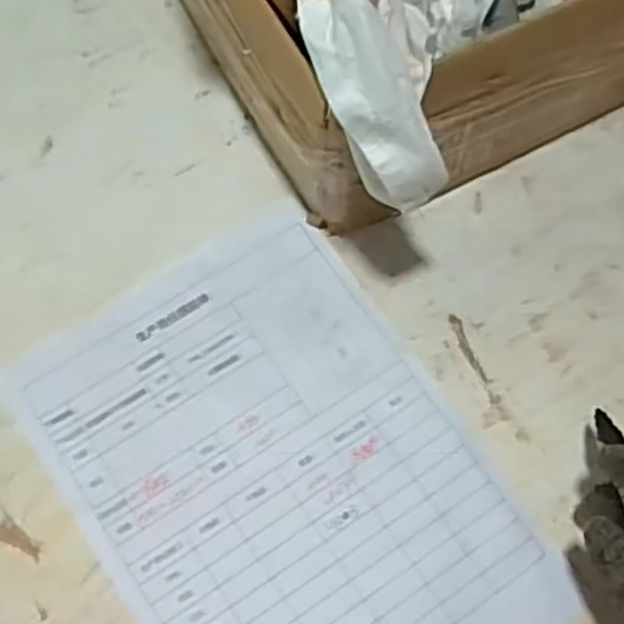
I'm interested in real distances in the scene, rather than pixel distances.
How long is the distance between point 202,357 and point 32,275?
0.381 ft

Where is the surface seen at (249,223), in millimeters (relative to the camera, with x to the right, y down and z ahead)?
(-38, -53, 486)

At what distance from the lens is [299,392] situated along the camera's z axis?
0.44 meters

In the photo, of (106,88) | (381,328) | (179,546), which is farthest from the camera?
(106,88)

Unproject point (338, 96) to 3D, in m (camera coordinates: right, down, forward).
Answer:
(0.013, -0.096, 0.361)

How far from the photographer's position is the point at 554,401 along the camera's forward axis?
1.453 ft

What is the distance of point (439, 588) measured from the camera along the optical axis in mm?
401

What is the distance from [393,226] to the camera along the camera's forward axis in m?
0.48

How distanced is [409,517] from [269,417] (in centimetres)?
9.7

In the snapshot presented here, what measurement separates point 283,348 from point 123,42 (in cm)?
24.5

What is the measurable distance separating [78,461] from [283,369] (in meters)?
0.12

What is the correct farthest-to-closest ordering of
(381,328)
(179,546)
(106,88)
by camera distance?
1. (106,88)
2. (381,328)
3. (179,546)

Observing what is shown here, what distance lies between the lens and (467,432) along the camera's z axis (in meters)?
0.43

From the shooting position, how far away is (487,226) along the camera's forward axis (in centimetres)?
48.7

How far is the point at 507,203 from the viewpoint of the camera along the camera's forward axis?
0.49 m

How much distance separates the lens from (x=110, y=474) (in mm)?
429

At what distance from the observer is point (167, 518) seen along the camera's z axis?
420 millimetres

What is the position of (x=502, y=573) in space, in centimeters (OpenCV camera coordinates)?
(10.3, 14.2, 40.4)

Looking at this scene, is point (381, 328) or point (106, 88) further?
point (106, 88)

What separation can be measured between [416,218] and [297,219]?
0.242 ft

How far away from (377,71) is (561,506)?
248 mm

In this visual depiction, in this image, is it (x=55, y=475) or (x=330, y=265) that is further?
(x=330, y=265)

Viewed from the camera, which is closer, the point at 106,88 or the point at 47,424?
the point at 47,424
